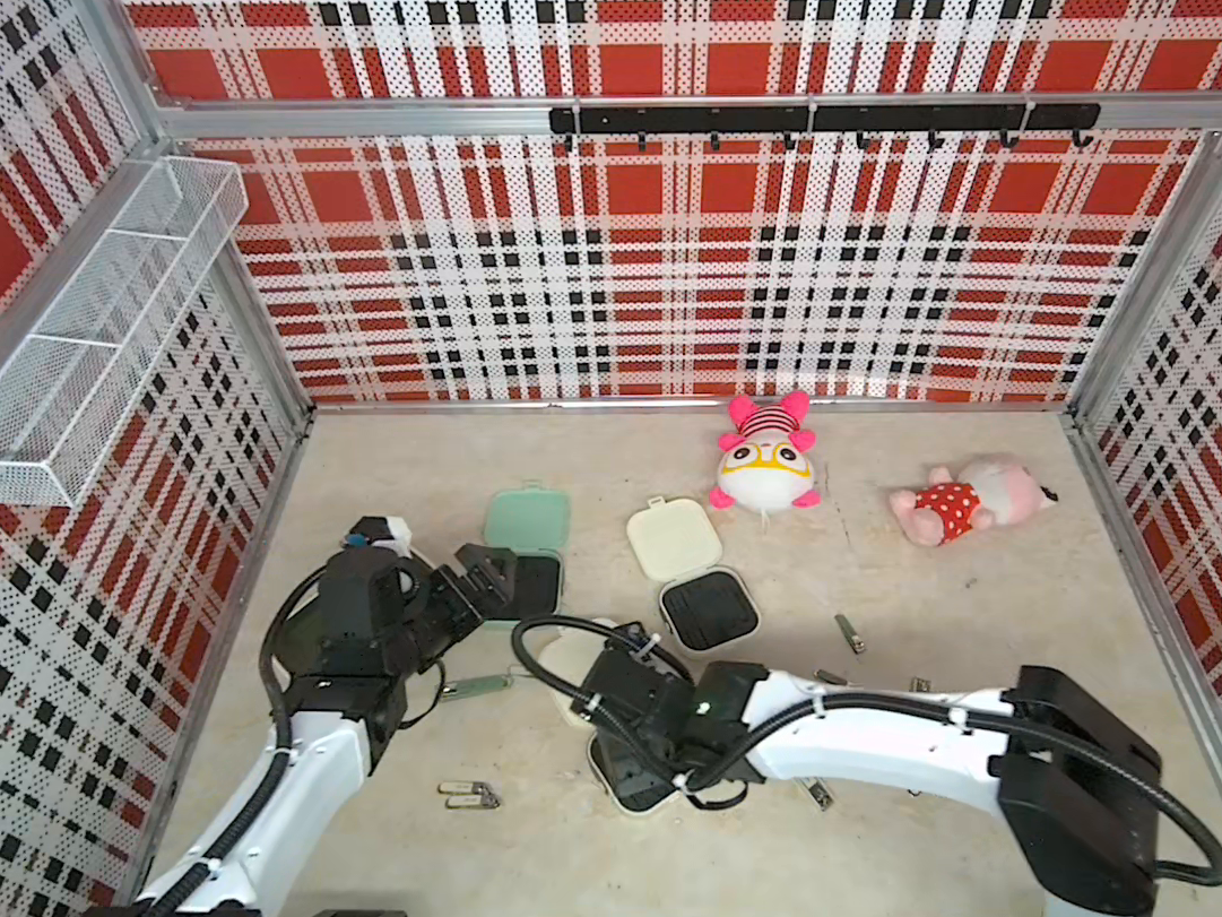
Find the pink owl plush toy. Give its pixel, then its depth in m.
(765, 463), 1.065 m
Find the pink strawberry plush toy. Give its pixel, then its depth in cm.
(945, 511), 103.6 cm
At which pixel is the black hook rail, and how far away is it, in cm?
(713, 122), 90.0 cm
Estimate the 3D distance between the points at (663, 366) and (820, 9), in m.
0.532
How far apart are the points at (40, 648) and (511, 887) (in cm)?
49.4
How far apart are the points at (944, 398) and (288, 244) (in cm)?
95.0
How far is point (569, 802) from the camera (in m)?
0.869
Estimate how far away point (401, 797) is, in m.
0.862
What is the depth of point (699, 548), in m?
1.057
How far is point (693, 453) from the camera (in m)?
1.175
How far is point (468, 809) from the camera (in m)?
0.863
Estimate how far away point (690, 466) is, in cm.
116.3
